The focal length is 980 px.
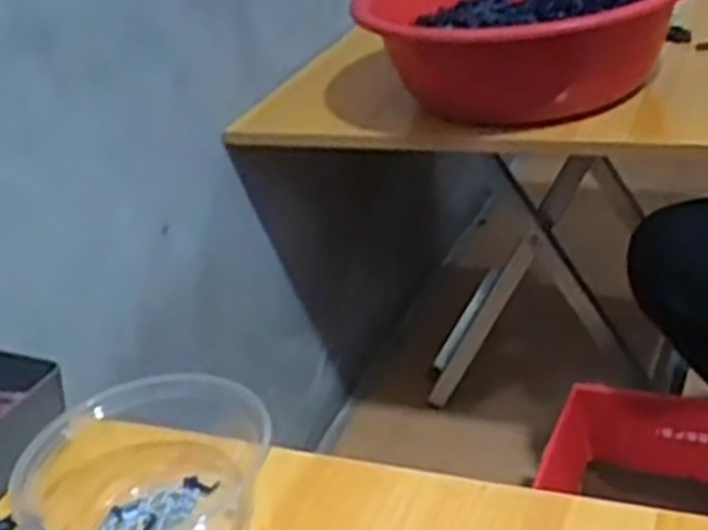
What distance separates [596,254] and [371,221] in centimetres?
35.2

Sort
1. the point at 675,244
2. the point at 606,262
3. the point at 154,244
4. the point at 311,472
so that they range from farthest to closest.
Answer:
the point at 606,262
the point at 154,244
the point at 675,244
the point at 311,472

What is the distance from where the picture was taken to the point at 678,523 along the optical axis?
1.603ft

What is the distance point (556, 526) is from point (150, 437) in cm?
26.8

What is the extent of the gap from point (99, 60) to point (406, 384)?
0.903 meters

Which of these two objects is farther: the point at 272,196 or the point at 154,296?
the point at 272,196

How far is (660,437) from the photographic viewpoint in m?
1.034

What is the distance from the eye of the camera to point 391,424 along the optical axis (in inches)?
53.42

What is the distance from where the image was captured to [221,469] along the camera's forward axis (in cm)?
58.7

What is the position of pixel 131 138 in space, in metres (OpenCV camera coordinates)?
(-0.218, -0.123, 0.975)

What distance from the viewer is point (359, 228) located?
5.087ft

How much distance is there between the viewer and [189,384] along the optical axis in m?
0.573

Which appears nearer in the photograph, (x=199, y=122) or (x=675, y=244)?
(x=675, y=244)

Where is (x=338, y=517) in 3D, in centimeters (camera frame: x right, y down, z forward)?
(-0.9, 14.1, 53.8)

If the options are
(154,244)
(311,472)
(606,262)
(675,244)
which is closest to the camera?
(311,472)

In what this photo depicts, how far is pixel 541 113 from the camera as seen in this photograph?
0.982m

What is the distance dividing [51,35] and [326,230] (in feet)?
2.380

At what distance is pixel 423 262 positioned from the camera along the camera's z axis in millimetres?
1608

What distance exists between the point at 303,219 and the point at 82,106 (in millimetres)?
636

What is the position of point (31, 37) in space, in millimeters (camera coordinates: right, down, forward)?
(-270, -190, 840)

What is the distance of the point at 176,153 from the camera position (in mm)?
1035

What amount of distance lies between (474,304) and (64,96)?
0.892 metres

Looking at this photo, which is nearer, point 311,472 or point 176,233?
point 311,472
